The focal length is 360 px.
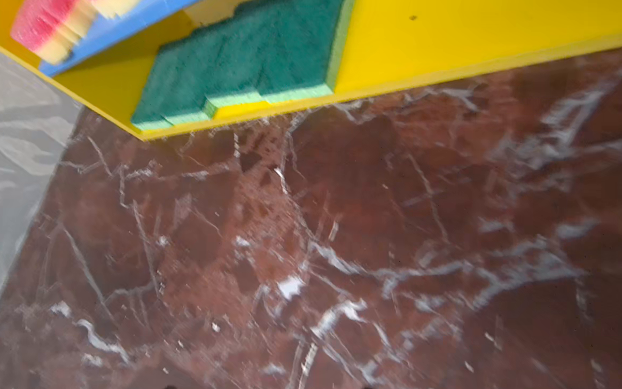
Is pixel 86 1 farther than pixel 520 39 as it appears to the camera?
Yes

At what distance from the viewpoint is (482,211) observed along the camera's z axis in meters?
0.236

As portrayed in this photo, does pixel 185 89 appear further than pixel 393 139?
Yes

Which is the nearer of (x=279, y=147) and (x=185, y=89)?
(x=279, y=147)

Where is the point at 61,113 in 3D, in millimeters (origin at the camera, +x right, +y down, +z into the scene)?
(-492, -149, 652)

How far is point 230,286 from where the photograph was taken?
310mm

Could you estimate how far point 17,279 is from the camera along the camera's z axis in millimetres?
528

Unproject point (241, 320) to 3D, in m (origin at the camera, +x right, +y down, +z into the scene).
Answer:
(-0.059, 0.097, 0.291)

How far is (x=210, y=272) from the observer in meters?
0.328

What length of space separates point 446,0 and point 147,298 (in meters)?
0.368

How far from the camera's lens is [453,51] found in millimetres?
273

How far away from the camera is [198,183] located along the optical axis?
38.3 centimetres

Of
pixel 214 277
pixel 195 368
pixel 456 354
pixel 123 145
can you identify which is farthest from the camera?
pixel 123 145

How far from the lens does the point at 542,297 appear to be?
206 millimetres

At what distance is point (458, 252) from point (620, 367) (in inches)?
3.22

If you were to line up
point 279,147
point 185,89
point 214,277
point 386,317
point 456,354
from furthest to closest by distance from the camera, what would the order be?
point 185,89
point 279,147
point 214,277
point 386,317
point 456,354

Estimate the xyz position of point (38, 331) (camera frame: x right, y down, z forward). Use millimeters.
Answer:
(-368, 174, 439)

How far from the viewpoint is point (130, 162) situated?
0.473 meters

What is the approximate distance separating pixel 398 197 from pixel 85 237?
0.429 m

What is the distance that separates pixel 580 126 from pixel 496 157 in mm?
43

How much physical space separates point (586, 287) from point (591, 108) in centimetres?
9.7

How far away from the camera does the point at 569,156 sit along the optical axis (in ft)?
0.739

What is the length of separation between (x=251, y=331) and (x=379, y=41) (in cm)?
24.7
